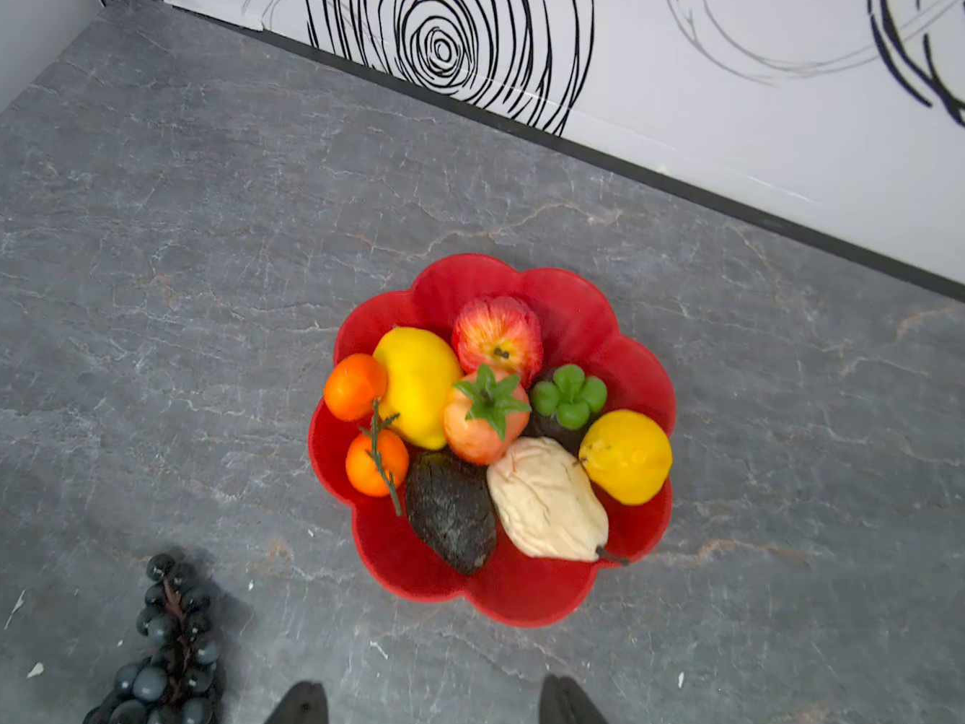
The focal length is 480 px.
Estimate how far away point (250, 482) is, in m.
0.373
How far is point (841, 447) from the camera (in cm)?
38.3
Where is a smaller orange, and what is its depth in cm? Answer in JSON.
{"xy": [358, 382], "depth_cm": 31.4}
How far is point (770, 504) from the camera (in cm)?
36.8
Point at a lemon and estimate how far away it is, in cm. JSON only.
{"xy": [627, 451], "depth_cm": 29.8}
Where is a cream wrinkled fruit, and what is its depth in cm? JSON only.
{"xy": [550, 511], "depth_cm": 29.8}
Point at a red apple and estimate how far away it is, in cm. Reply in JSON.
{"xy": [498, 336], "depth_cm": 33.1}
